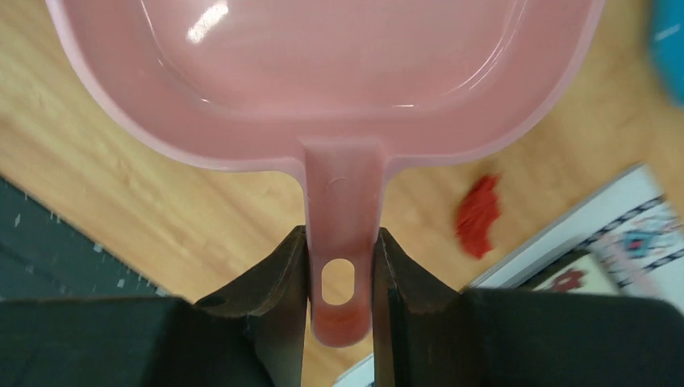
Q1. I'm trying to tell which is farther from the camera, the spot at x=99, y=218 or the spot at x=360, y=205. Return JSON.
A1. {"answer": "spot at x=99, y=218"}

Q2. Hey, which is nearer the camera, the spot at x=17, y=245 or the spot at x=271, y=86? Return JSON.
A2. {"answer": "spot at x=271, y=86"}

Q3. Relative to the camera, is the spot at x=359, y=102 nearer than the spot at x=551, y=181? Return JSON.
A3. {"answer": true}

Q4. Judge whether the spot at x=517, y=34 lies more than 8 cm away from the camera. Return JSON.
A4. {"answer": true}

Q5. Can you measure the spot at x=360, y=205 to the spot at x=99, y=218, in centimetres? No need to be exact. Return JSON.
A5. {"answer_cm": 32}

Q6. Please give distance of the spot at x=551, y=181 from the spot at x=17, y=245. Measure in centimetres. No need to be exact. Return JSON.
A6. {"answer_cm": 51}

